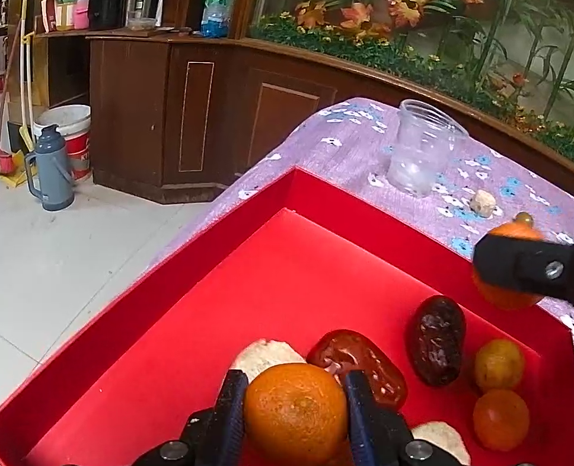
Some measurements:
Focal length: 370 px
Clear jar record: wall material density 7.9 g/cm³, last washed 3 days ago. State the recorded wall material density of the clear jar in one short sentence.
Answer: The recorded wall material density is 7.9 g/cm³.
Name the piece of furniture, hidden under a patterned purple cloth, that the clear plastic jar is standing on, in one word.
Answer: Table
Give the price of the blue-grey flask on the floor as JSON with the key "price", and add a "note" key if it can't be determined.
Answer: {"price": null, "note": "The price can't be told from the photo."}
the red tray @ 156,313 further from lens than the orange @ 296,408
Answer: yep
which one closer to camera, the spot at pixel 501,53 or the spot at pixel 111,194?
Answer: spot at pixel 501,53
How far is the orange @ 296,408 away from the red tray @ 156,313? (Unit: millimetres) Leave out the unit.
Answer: 92
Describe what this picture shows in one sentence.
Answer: A black gripper holds an orange fruit above a red tray containing dark wrinkled items and small round fruits, with a purple floral cloth, a clear jar and brown wooden cabinetry behind.
